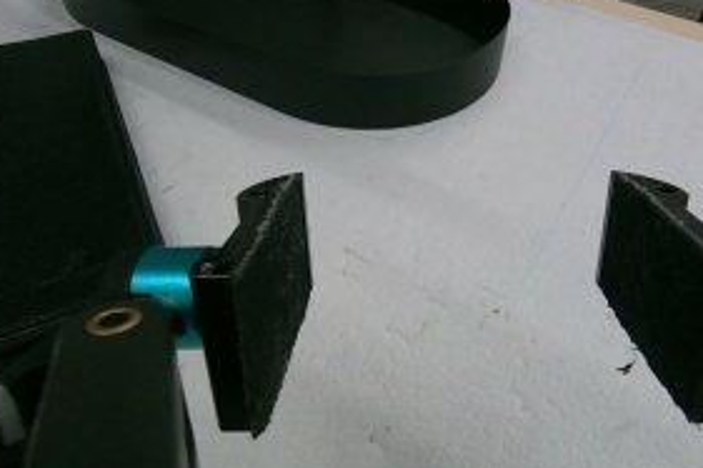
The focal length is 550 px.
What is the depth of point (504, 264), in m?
0.21
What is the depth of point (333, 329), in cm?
18.7
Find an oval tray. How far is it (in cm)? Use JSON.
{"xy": [348, 31], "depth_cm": 32.7}
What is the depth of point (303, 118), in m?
0.27
